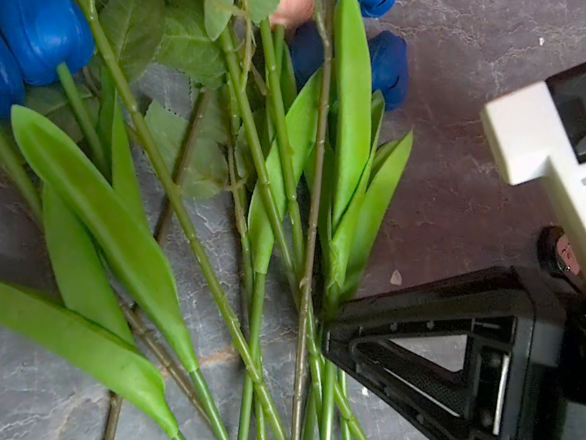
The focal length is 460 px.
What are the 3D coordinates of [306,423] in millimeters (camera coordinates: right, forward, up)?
(5, 237, -96)

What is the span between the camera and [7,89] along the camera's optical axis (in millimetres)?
146

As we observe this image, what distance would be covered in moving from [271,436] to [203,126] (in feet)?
0.48

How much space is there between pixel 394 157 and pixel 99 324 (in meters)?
0.16

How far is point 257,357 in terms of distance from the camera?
0.22 m

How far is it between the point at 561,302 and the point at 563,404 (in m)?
0.04

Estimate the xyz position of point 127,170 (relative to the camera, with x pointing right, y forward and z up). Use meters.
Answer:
(-0.068, 0.180, 0.019)

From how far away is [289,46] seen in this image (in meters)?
0.25

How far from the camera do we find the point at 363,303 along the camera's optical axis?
21.4 cm

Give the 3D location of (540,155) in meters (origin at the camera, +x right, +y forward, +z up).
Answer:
(0.086, 0.177, 0.022)

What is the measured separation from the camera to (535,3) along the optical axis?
1.308ft

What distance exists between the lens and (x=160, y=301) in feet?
0.58

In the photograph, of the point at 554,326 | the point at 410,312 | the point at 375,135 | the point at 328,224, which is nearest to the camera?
the point at 554,326

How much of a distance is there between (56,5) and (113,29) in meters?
0.04

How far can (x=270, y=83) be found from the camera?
0.712 ft

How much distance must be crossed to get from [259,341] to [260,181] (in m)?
0.07

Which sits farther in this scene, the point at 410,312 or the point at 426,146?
the point at 426,146

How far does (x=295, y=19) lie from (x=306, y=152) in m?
0.07

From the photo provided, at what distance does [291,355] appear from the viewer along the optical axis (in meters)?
0.24

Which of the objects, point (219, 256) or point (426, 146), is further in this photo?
point (426, 146)

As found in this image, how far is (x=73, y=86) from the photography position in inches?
6.74

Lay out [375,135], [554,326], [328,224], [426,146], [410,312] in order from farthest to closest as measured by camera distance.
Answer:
[426,146], [375,135], [328,224], [410,312], [554,326]
